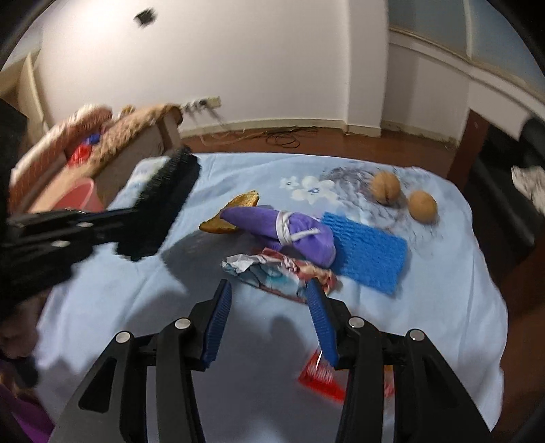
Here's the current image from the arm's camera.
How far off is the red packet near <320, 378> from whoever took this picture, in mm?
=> About 102 mm from the camera.
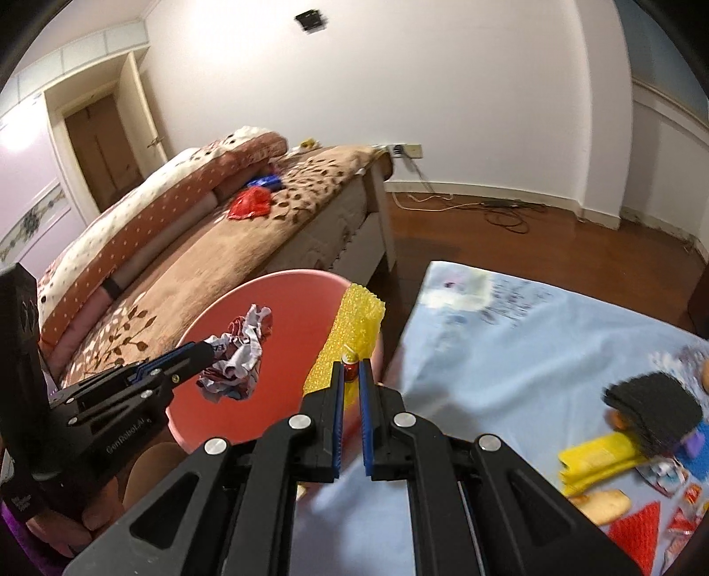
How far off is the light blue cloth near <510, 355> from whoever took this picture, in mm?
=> About 209 mm from the camera.
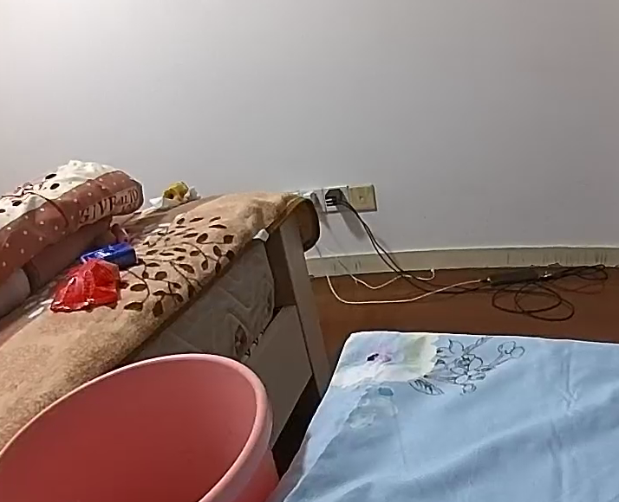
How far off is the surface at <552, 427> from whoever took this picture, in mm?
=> About 287 mm from the camera.
